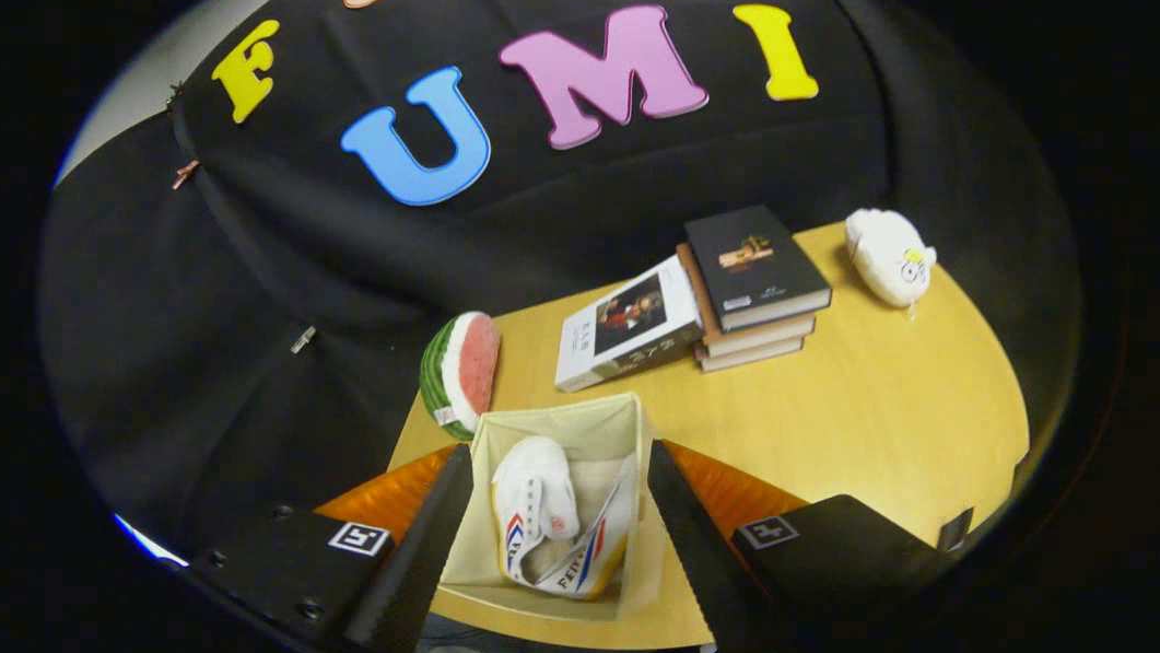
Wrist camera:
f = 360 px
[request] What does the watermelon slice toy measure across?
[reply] Approx. 0.134 meters.
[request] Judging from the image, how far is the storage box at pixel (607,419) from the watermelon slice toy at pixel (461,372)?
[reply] Approx. 0.318 meters.
